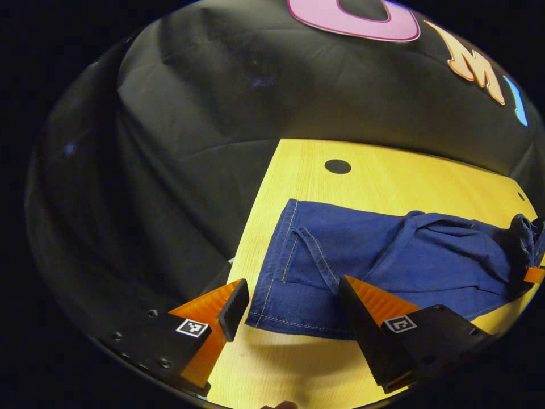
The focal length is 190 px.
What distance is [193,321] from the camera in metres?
0.066

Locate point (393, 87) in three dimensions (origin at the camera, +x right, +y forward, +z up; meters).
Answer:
(0.232, 0.228, 0.273)

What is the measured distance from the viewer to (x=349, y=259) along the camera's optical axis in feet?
0.543

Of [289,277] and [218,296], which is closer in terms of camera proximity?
[218,296]

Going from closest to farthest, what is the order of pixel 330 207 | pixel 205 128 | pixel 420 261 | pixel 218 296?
1. pixel 218 296
2. pixel 420 261
3. pixel 330 207
4. pixel 205 128

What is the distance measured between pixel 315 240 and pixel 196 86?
0.403 meters

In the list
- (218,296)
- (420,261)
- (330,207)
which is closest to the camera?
(218,296)

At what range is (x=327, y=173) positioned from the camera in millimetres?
303

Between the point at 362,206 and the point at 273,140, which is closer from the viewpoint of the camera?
the point at 362,206

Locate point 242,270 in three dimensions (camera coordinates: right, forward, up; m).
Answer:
(-0.033, 0.182, -0.080)

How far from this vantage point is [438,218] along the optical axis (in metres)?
0.160

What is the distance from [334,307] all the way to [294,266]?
61 millimetres

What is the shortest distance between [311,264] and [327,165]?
0.220m

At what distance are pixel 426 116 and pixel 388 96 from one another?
0.105 meters

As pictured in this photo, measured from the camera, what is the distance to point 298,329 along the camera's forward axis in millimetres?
120

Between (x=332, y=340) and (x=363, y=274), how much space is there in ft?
0.266

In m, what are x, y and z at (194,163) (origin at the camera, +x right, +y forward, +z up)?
(-0.196, 0.414, 0.114)

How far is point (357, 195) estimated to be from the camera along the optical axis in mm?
258

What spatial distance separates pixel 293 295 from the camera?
0.481 feet

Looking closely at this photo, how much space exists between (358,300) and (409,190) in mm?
274

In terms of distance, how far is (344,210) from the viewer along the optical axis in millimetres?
222

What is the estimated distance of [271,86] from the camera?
0.935 ft
